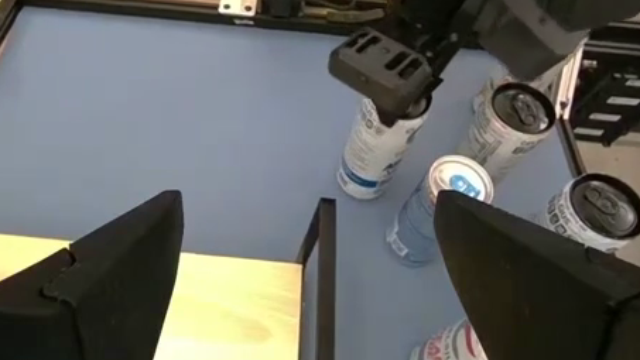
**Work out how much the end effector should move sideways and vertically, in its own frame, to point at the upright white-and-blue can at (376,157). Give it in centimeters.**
right 9.5 cm, down 12.0 cm

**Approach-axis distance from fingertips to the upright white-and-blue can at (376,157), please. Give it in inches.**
roughly 12.4 in

